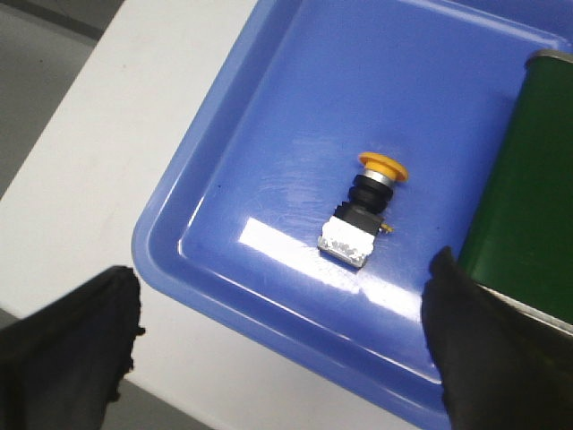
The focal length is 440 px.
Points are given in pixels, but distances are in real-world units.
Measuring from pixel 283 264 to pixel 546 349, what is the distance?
0.249 metres

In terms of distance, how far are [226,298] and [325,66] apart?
0.197 meters

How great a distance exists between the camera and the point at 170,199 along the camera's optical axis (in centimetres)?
31.4

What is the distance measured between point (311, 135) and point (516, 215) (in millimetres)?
156

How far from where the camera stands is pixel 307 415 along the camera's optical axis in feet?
0.962

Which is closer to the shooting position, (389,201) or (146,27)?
(389,201)

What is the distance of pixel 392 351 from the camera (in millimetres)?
298

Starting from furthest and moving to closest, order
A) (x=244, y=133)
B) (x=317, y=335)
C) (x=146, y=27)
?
1. (x=146, y=27)
2. (x=244, y=133)
3. (x=317, y=335)

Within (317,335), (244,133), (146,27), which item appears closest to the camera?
(317,335)

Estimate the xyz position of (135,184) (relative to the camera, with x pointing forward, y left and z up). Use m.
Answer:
(0.344, 0.119, 0.008)

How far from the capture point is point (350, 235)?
29.1 centimetres

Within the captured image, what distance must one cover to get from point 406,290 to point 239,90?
19.2 cm

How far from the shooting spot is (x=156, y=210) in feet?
1.016

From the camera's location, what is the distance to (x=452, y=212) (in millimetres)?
315

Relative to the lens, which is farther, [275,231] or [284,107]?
[284,107]

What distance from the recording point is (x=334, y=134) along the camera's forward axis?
34.1 centimetres

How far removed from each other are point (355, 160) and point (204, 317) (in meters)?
0.160

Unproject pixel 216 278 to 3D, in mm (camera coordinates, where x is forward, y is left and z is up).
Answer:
(320, 52, -60)

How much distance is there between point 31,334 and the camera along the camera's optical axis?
0.074 metres

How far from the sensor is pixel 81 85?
0.373m

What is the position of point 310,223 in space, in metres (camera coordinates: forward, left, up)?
(0.325, -0.017, -0.021)

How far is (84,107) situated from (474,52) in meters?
0.318

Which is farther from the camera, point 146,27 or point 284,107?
point 146,27
